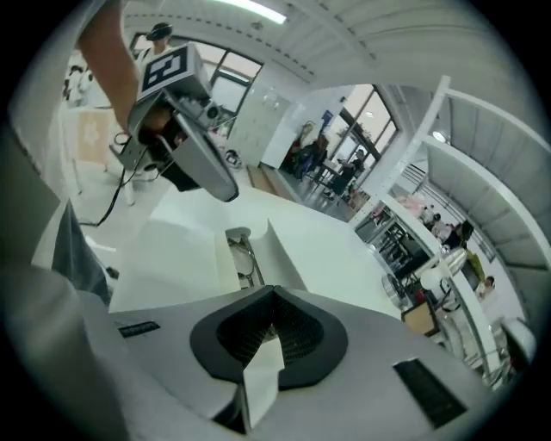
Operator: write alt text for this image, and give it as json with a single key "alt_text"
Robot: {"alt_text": "fisheye view from a gripper over a white table, with a second handheld gripper on the left and a cluttered room with windows and people behind"}
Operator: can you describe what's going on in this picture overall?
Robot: it's a fisheye view from a gripper over a white table, with its jaws around something pale and flat. a hand on the left holds another handheld gripper with a black and white square marker on it, and a long narrow open container sits on the table. behind that is a busy room with big windows, white metal shelving or bunk-like frames, and some people in the background.
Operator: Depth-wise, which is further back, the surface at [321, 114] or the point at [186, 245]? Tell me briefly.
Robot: It would be the surface at [321, 114].
